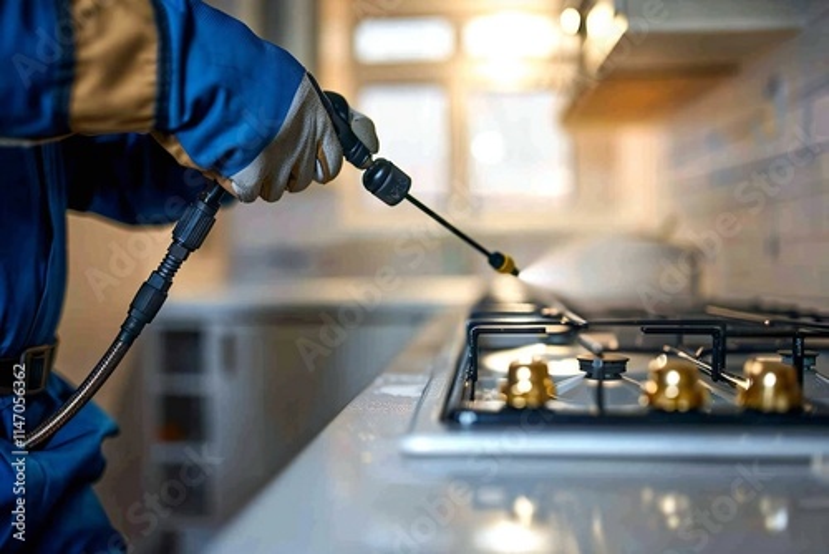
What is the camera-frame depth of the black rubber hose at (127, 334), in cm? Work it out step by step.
Opposite edges: (219, 183), (33, 449)
Physical size parallel to the image plane: about 27.5 cm
Apparent size = sqrt((219 - 33)^2 + (449 - 183)^2) = 325 px
Focal length: about 770 px
Depth = focal length * physical size / apparent size = 770 * 27.5 / 325 = 65.2 cm
